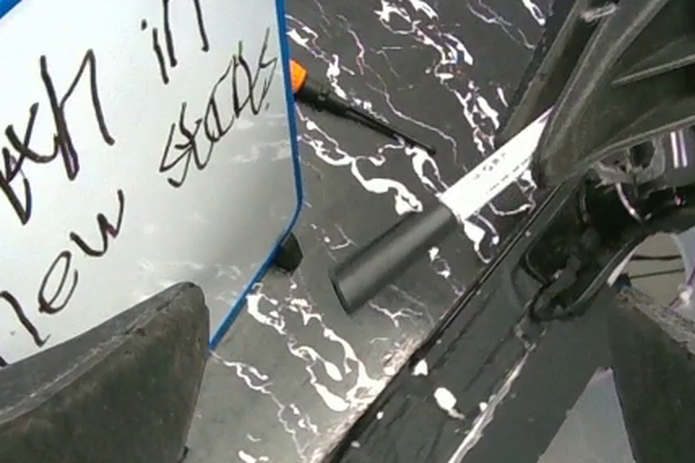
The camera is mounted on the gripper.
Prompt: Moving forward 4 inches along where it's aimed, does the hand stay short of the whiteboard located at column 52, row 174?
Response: no

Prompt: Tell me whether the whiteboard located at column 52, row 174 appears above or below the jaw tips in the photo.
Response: The whiteboard located at column 52, row 174 appears above the jaw tips in the photo.

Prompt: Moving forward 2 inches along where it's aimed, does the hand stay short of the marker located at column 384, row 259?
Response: no

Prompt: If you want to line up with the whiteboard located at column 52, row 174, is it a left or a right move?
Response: Hmm, left.

